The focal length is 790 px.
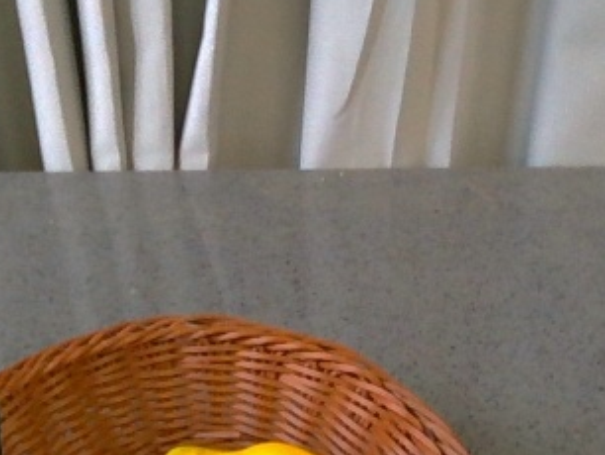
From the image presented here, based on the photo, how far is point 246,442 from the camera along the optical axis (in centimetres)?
37.5

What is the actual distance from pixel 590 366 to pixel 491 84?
25.9 cm

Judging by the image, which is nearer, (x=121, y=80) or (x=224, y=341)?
(x=224, y=341)

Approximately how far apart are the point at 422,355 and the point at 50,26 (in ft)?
1.154

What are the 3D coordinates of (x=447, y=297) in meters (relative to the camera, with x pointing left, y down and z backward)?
(-0.092, 0.045, -0.509)

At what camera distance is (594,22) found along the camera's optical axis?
22.92 inches

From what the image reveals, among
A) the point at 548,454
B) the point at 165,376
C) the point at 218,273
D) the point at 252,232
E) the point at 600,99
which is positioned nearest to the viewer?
the point at 165,376

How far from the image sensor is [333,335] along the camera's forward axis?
0.477 meters

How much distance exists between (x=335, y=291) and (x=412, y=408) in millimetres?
188

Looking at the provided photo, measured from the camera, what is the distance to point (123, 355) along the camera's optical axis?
36.1 cm

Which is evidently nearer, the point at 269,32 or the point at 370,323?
the point at 370,323

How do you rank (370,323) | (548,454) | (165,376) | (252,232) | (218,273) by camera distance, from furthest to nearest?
(252,232), (218,273), (370,323), (548,454), (165,376)

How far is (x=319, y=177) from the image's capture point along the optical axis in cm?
64.6

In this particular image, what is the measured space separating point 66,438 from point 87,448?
0.011m

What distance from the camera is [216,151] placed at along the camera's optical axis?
65.0cm

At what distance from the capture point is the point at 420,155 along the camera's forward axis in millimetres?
656

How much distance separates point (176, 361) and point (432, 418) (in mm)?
122

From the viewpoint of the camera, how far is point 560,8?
0.581m

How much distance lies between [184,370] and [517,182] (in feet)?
1.212

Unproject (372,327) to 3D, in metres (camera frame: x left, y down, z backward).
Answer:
(-0.042, 0.061, -0.483)

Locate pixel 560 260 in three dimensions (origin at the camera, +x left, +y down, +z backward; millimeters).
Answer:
(-176, 23, -548)

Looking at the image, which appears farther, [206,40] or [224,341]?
[206,40]

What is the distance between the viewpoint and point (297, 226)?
1.909 ft
